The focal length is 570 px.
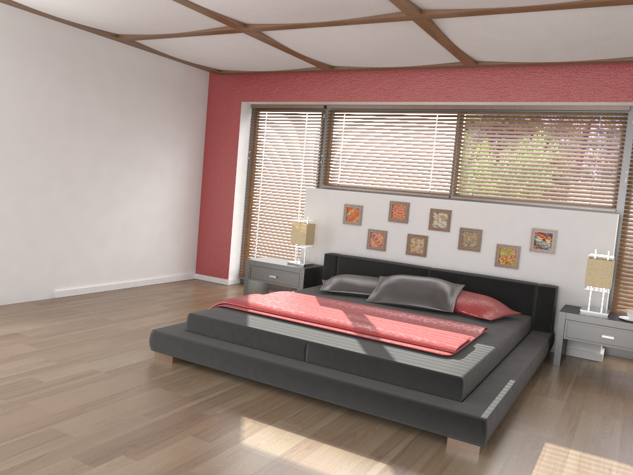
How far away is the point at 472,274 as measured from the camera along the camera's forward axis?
500 cm

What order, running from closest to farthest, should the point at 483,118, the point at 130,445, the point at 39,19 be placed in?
the point at 130,445 < the point at 39,19 < the point at 483,118

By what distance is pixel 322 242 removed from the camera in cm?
591

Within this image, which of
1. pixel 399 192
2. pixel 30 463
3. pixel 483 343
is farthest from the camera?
pixel 399 192

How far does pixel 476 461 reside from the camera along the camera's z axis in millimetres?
2677

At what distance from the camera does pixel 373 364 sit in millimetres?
3148

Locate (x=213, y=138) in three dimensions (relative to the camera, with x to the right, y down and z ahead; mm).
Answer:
(-1198, -1153, 6695)

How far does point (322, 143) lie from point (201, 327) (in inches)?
121

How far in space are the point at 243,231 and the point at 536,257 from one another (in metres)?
3.30

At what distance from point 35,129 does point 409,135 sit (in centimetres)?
345

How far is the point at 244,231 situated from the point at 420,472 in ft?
14.9

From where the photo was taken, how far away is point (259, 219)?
6.65 m

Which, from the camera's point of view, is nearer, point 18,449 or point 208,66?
point 18,449

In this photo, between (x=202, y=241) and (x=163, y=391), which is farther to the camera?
(x=202, y=241)

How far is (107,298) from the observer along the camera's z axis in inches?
214

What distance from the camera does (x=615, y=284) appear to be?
486cm

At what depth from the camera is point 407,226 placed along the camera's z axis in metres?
5.45

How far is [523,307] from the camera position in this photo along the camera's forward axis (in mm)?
4770

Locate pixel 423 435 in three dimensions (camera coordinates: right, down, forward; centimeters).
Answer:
(54, 100, 292)

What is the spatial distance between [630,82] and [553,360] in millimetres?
2295

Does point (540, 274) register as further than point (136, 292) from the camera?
No

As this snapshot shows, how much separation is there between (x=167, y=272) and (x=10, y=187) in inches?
82.5

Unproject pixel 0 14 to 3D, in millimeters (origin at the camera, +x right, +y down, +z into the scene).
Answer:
(-2496, -1764, 4526)
